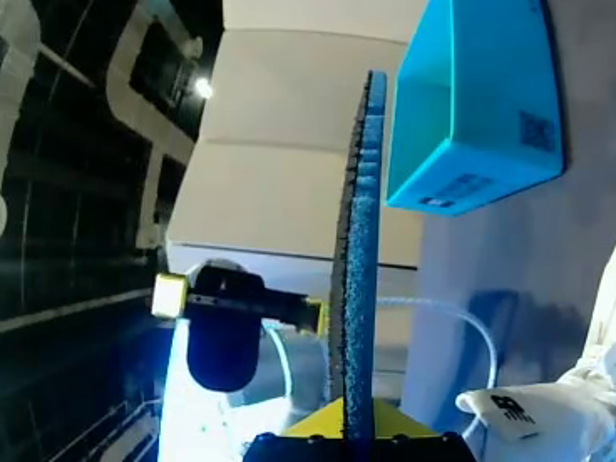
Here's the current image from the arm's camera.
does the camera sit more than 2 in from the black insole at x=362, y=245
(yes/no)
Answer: yes
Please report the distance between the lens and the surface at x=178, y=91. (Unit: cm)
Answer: 510.2 cm
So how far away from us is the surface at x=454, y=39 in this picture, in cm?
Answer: 32.7 cm
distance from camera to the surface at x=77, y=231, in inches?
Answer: 148.0 in
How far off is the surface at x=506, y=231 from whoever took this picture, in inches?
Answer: 17.2 in
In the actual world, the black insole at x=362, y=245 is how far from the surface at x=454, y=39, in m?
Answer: 0.356 m
